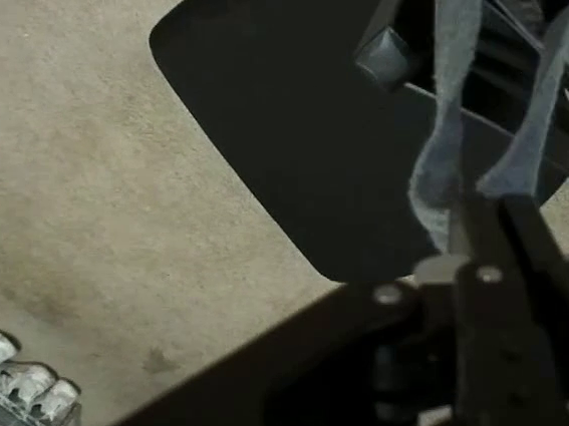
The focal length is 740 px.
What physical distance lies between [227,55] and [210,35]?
0.097 feet

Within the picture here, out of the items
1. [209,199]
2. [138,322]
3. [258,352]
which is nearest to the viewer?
[258,352]

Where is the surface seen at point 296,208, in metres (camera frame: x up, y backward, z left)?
(0.006, -0.978, -0.017)

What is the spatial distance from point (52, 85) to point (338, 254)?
93.6 cm

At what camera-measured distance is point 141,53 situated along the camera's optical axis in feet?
4.986

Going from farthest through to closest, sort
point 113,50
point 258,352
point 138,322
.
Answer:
1. point 138,322
2. point 113,50
3. point 258,352

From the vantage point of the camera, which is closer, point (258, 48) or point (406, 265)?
point (258, 48)

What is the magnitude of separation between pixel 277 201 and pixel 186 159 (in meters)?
0.732

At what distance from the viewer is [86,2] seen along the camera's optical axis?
148.6cm

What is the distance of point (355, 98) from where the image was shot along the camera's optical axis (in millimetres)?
834

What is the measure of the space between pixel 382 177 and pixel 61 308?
5.152 ft

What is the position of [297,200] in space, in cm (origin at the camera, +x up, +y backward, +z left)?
(1.6, -96.9, -1.8)

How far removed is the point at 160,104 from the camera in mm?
1594

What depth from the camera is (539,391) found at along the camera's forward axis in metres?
0.089

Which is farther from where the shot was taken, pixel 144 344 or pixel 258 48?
pixel 144 344

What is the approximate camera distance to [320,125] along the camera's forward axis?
0.876 meters

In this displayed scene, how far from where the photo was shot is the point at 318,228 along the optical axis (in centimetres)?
98.8

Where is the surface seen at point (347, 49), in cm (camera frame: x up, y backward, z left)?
(18.0, -80.0, -7.0)

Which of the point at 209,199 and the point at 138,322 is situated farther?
the point at 138,322

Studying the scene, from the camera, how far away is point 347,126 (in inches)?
33.93

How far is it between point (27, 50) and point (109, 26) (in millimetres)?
231

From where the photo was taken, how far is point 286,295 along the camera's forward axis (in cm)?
186.8

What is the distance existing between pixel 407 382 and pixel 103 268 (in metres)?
1.986
